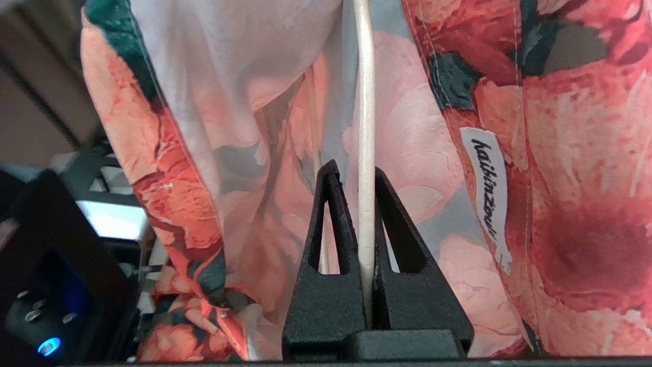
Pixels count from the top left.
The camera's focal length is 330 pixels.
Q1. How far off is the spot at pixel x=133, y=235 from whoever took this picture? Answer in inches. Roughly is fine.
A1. 18 inches

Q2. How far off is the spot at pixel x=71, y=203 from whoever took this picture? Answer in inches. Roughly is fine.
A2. 11 inches

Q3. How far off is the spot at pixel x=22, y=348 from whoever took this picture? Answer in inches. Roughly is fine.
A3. 9 inches

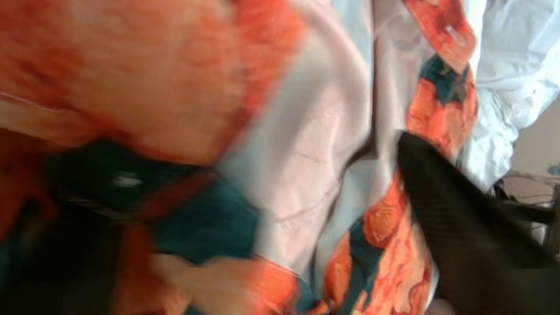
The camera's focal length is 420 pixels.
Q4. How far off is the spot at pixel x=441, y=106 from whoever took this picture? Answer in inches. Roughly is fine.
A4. 12 inches

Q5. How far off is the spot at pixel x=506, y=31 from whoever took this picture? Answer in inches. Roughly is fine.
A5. 39 inches

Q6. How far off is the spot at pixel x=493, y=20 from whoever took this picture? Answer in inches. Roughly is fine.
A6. 39 inches

